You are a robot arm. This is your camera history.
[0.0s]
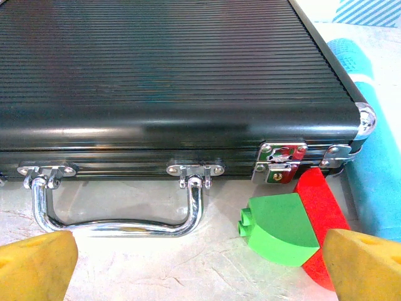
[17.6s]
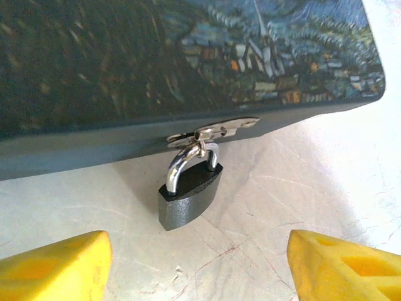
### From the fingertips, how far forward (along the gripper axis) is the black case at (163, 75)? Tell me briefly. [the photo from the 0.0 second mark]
The black case at (163, 75): 9.4 cm.

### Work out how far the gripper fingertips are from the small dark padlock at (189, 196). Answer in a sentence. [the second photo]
The gap is 1.9 cm.

